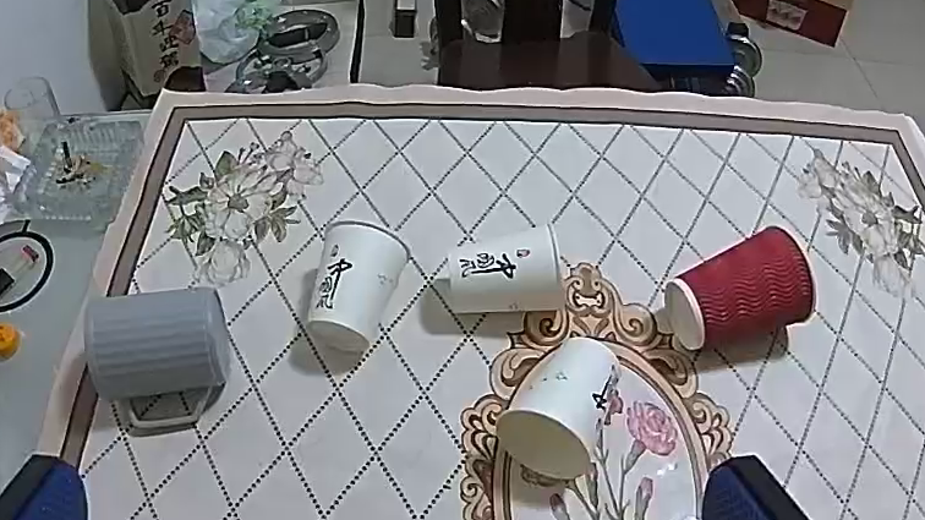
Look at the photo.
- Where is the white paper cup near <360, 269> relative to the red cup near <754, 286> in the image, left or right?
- Left
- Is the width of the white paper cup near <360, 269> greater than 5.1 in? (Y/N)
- N
